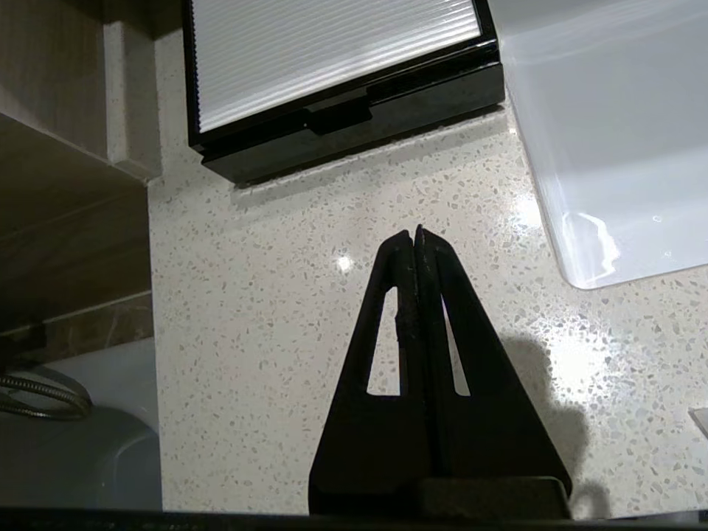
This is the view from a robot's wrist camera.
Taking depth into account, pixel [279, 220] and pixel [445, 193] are 13.1 centimeters apart.
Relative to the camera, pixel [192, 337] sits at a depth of 38.1 centimeters.
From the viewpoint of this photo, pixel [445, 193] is 33.6 centimeters away.
